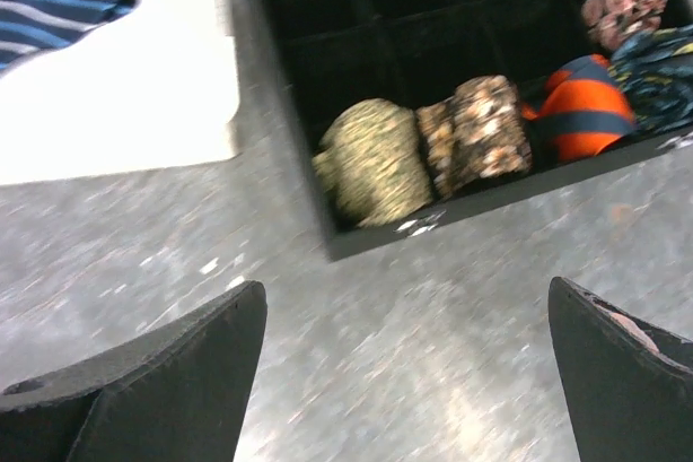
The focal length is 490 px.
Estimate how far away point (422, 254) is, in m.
0.403
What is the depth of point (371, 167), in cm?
31.4
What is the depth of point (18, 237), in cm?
35.7
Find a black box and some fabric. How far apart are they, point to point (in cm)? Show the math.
Black box: at (385, 28), depth ≈ 37.7 cm
Fabric: at (581, 119), depth ≈ 36.3 cm
Difference across the image ≈ 16.4 cm
Depth difference = 37.7 - 36.3 = 1.4 cm
Total distance = √(difference across the image² + depth difference²) = √(16.4² + 1.4²) = 16.5 cm
